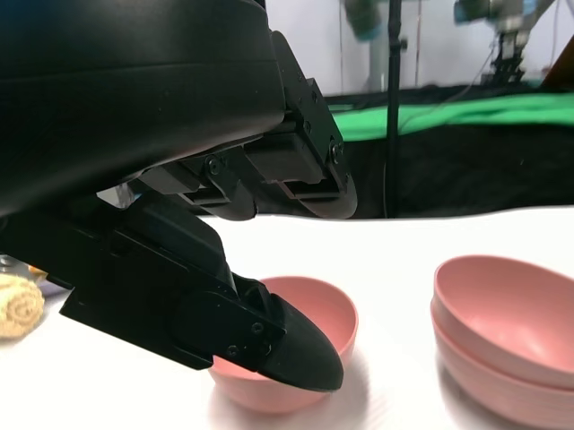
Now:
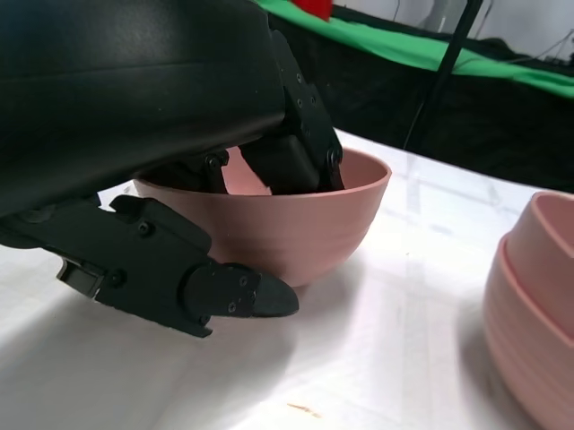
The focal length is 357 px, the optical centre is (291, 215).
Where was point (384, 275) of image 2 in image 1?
[381, 333]
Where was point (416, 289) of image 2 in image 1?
[405, 336]
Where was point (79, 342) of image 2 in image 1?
out of view
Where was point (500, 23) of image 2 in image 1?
[431, 65]
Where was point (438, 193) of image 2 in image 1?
[410, 248]
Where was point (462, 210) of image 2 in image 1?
[432, 257]
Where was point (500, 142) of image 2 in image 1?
[460, 173]
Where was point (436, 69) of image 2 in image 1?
[385, 135]
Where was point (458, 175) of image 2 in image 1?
[425, 224]
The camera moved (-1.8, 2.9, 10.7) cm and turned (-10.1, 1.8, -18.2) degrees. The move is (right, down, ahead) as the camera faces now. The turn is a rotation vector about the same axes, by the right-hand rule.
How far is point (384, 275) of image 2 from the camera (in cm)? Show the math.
In image 1: (381, 333)
Lens distortion: small
Corrected for the turn = (381, 333) rotated by (10.1, -1.8, 18.2) degrees = (336, 286)
Parallax in x = 336 - 384 = -48 px
Pixels from centre = 336 - 291 = 45 px
Depth = (focal length × move right - pixels from centre × move ahead) / parallax = (357 × (-1.8) - 45 × 10.7) / (-48) = (-642.6 - 481.5) / (-48) = -1124.1 / (-48) = 23.4 cm
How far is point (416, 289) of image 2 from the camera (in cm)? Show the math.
In image 1: (405, 336)
Lens distortion: small
Corrected for the turn = (405, 336) rotated by (10.1, -1.8, 18.2) degrees = (356, 295)
Parallax in x = 356 - 416 = -60 px
Pixels from centre = 356 - 291 = 65 px
Depth = (focal length × move right - pixels from centre × move ahead) / parallax = (357 × (-1.8) - 65 × 10.7) / (-60) = (-642.6 - 695.5) / (-60) = -1338.1 / (-60) = 22.3 cm
